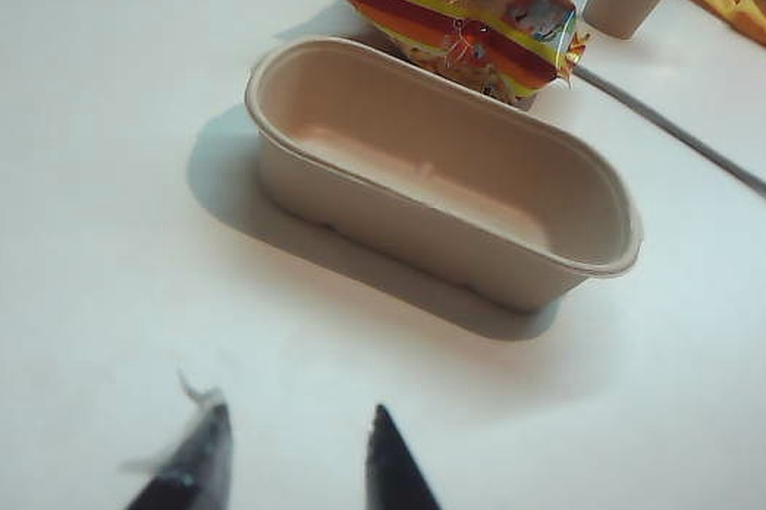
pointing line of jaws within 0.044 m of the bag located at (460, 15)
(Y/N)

N

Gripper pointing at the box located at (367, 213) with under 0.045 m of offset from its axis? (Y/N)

N

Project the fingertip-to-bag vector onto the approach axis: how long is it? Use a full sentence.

Ignoring sideways offset, the bag is ahead of the fingertips along the gripper's axis by 0.343 m.

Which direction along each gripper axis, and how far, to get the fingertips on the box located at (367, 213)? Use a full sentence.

Using the gripper's own axes, the move from the fingertips to the box located at (367, 213) is 0.009 m right, 0.079 m down and 0.176 m forward.

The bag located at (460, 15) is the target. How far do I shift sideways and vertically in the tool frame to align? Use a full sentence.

To center the bag located at (460, 15) on the tool axis, the gripper moves 0.066 m right and 0.041 m down.

